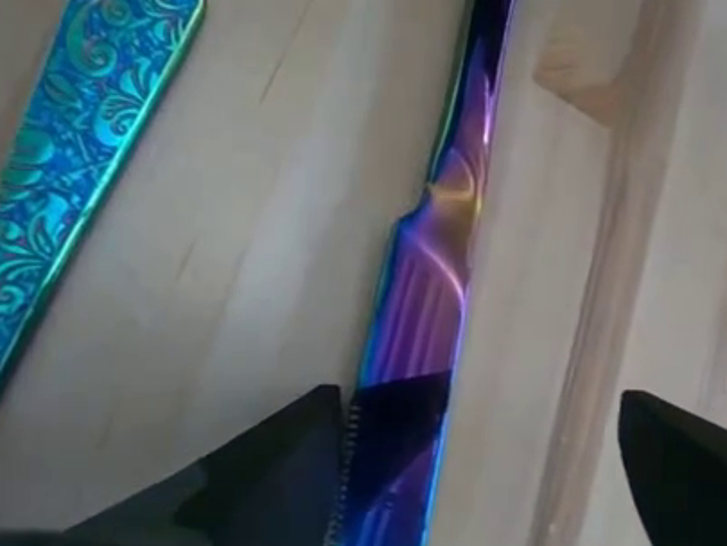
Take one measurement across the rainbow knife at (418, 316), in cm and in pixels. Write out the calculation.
True size ≈ 1.7 cm
Edges: (376, 310), (461, 324)
Apparent size = √((461 - 376)² + (324 - 310)²) = 86 px
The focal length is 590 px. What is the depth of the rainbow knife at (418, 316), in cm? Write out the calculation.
Depth = focal length · true size / apparent size = 590 · 1.7 / 86 = 11.7 cm
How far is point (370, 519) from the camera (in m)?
0.10
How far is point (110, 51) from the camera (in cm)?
9.6
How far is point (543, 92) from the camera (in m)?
0.14
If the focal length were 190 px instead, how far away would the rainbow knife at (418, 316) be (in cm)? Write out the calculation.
Depth = focal length · true size / apparent size = 190 · 1.7 / 86 = 3.8 cm
